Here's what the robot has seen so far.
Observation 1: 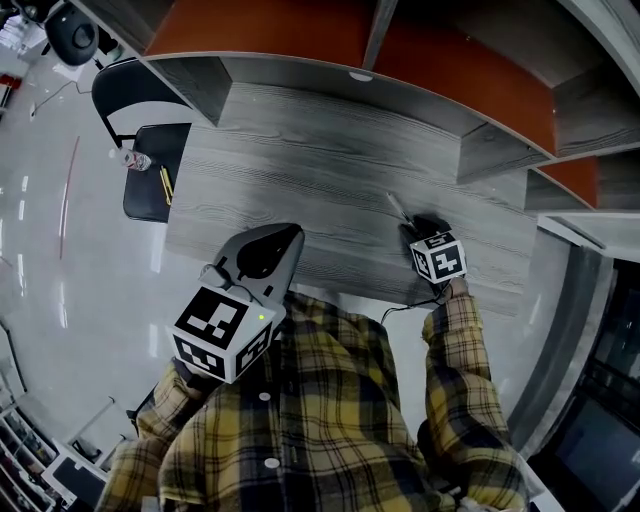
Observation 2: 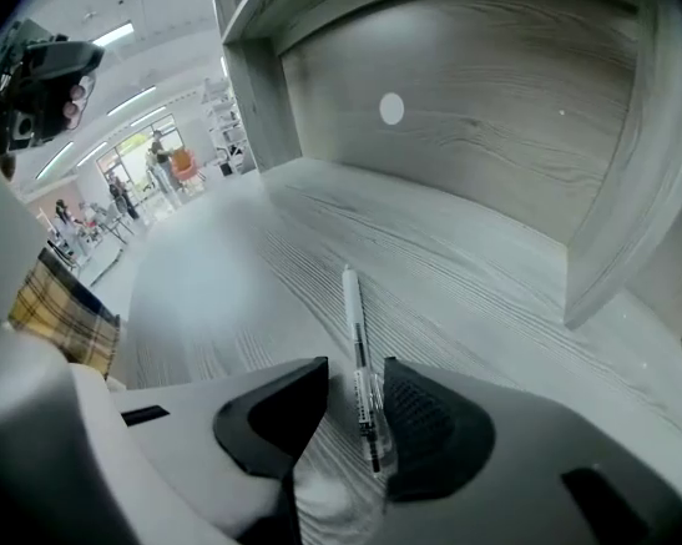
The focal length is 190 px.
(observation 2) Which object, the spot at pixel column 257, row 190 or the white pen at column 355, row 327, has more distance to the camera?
spot at pixel column 257, row 190

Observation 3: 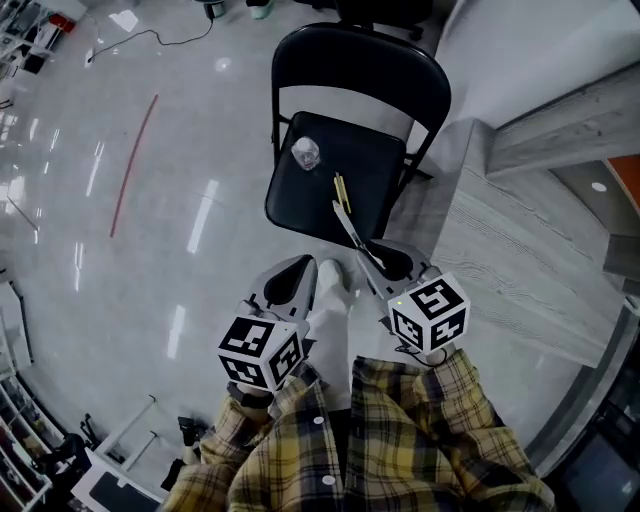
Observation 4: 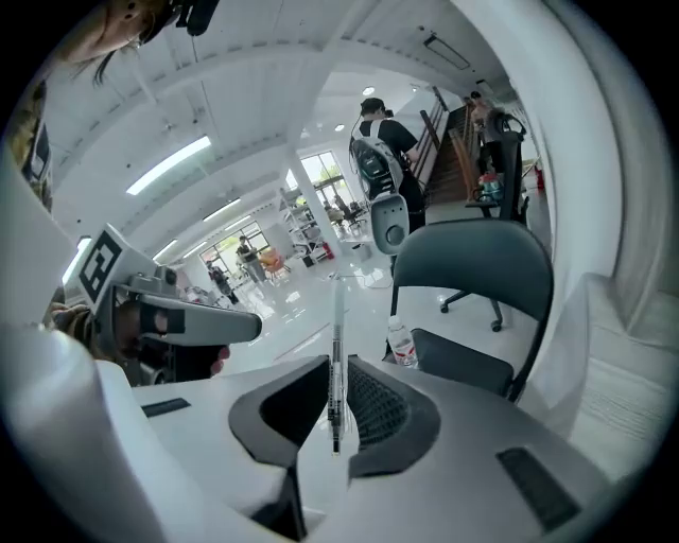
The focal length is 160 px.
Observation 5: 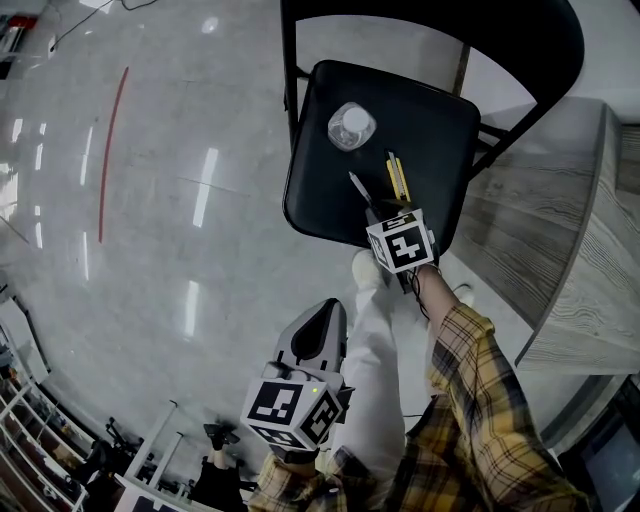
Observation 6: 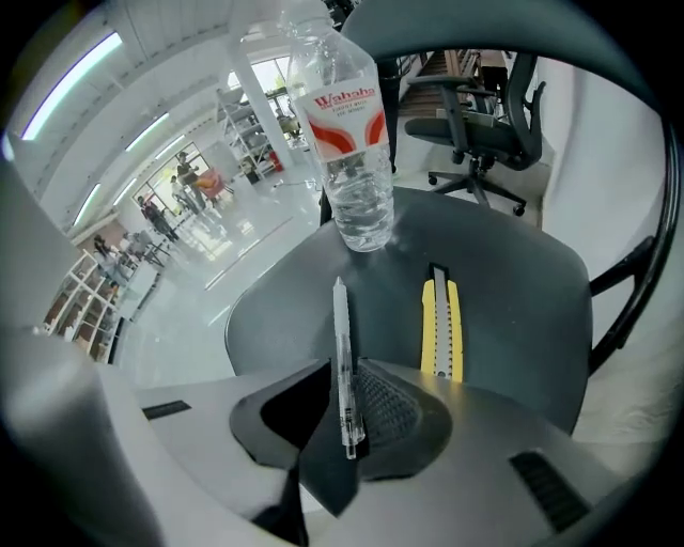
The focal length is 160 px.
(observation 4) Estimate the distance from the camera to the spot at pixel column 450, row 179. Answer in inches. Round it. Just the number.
106

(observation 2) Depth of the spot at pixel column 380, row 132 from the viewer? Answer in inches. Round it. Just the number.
11

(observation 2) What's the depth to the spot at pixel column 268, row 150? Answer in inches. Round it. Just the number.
17

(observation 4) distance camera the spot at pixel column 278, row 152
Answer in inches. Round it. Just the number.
107

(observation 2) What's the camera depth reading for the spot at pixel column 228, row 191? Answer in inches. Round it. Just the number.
16

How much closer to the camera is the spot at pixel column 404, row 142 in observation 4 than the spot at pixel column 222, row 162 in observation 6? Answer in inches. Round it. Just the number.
68

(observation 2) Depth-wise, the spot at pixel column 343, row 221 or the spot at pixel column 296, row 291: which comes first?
spot at pixel column 296, row 291

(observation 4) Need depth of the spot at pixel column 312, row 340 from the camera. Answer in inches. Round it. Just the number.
62

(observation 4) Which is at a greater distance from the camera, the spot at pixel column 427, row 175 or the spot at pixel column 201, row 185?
spot at pixel column 427, row 175

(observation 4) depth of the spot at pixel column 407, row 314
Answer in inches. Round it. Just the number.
49

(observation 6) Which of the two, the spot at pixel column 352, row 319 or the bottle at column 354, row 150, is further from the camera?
spot at pixel column 352, row 319

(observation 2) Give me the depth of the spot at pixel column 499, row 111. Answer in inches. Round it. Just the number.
5

